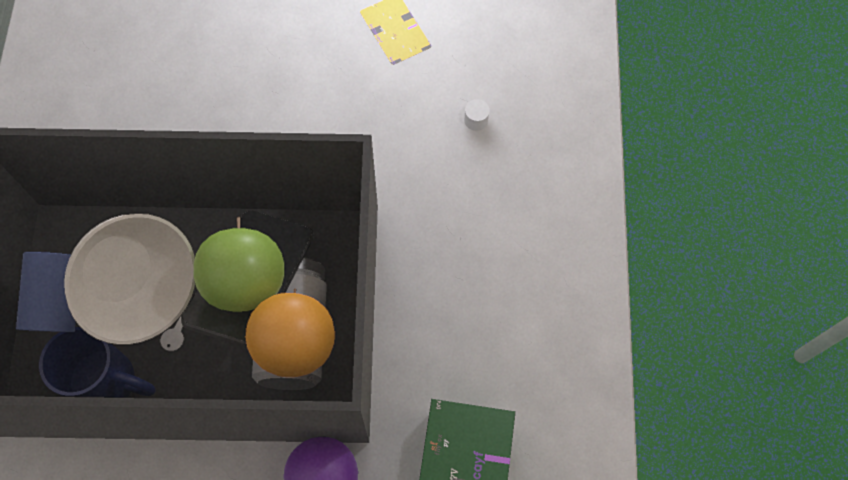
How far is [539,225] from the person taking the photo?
1.028m

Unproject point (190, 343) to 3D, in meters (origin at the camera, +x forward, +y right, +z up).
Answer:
(0.972, -0.243, -0.108)

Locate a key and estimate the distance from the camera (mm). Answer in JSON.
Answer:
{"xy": [173, 338], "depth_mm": 970}

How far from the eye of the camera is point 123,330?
851mm

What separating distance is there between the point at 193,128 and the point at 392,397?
38.6 cm

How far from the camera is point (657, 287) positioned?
1902mm

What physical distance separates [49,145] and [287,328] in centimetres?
30.8

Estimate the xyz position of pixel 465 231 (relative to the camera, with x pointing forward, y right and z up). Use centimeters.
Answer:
(102.4, 4.6, 0.9)

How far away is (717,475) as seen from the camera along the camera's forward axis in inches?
69.59

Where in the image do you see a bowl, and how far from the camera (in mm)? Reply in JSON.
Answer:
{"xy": [130, 278], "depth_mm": 870}

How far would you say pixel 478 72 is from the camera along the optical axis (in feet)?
3.600

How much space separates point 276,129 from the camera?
3.500 ft

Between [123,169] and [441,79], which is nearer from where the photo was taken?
[123,169]

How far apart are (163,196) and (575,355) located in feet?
1.539

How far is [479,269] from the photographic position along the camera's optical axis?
100.8 centimetres

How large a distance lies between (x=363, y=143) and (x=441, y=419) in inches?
10.57

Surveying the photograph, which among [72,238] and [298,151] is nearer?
[298,151]

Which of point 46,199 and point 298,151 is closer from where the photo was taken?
point 298,151

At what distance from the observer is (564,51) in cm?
110.9
